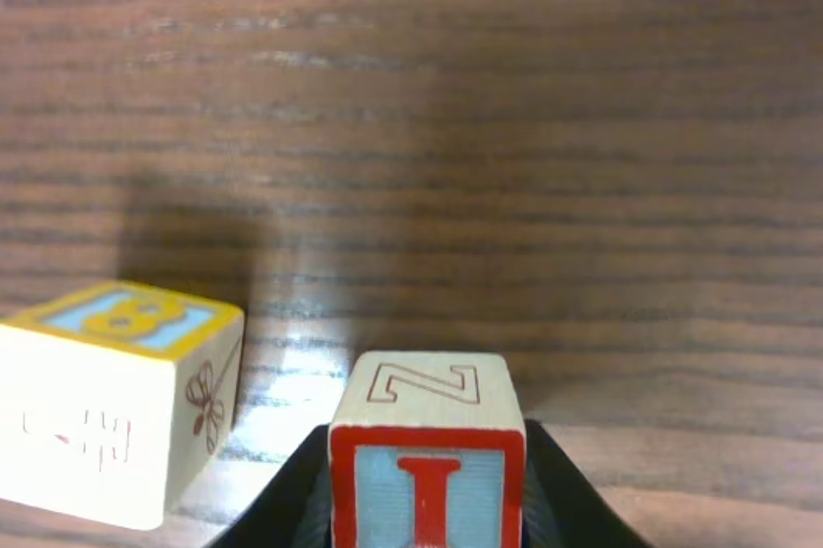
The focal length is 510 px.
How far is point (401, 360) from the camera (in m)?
0.100
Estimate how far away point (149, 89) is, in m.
0.097
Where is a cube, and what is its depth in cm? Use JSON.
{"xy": [117, 357], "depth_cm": 7.6}
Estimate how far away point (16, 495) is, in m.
0.082
